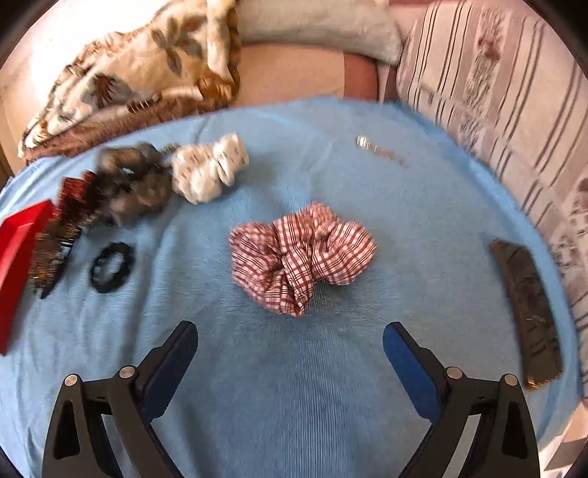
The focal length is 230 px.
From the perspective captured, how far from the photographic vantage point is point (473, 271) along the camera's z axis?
16.4 centimetres

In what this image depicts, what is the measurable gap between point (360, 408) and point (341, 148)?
0.29m

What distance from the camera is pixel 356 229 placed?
147 mm

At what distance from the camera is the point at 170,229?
19.4 centimetres

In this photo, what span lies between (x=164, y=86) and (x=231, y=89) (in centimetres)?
15.1

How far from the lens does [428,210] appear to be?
8.42 inches

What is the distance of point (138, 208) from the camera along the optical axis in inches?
7.26

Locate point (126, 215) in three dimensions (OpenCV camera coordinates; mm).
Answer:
(-155, -25, 173)

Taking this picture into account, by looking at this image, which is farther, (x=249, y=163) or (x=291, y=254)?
(x=249, y=163)

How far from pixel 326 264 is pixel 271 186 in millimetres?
126

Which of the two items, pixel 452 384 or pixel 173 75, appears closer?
pixel 452 384

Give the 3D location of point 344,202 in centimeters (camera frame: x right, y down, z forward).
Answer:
(4.8, -3.5, 21.5)

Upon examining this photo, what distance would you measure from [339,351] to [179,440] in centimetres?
11.3

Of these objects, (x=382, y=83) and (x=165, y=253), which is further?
(x=382, y=83)

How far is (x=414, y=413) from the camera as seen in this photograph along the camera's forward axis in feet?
0.31

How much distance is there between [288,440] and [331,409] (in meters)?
0.03

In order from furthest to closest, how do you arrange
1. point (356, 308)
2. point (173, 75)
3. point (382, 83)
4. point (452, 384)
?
point (382, 83), point (173, 75), point (356, 308), point (452, 384)

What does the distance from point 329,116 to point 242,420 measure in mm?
435

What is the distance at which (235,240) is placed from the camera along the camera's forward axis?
0.508 ft

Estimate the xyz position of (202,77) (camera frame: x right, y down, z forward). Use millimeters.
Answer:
(-196, -357, 385)

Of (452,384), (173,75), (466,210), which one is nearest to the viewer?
(452,384)

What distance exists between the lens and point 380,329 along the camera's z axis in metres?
0.13

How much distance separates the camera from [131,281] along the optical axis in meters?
0.15
